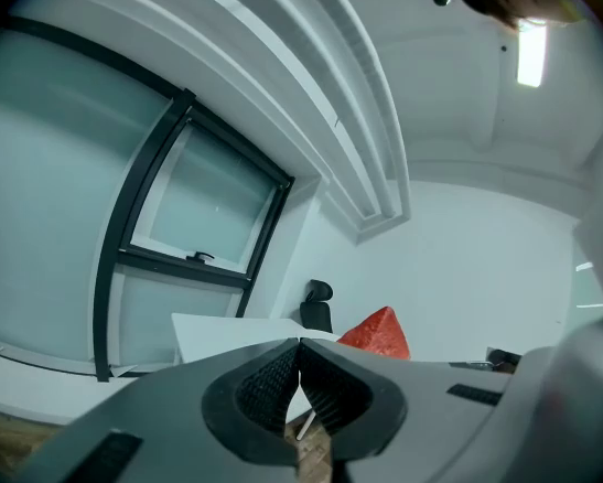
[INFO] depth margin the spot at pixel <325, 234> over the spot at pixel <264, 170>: 0.3 m.
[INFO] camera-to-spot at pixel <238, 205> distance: 1.1 m.
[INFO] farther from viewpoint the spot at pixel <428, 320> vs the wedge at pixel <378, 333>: The spot at pixel <428, 320>.
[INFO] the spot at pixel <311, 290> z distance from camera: 1.3 m.
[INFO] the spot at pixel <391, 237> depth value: 1.6 m.
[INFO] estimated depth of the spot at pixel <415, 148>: 1.8 m.
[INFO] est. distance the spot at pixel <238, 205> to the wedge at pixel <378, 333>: 1.1 m.
